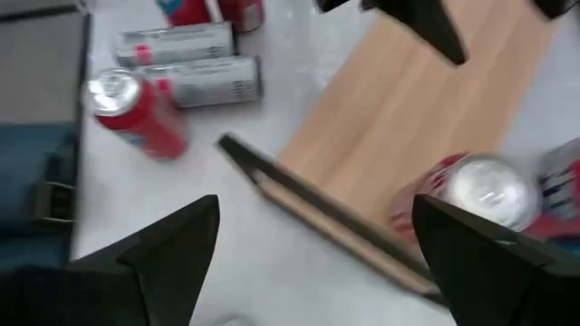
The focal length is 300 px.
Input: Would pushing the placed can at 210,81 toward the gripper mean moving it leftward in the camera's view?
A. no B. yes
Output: A
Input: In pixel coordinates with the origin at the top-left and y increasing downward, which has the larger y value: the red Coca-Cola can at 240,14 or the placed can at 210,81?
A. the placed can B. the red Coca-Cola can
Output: A
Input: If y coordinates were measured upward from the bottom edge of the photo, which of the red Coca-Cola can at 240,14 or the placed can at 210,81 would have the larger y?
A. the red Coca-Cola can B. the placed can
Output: A
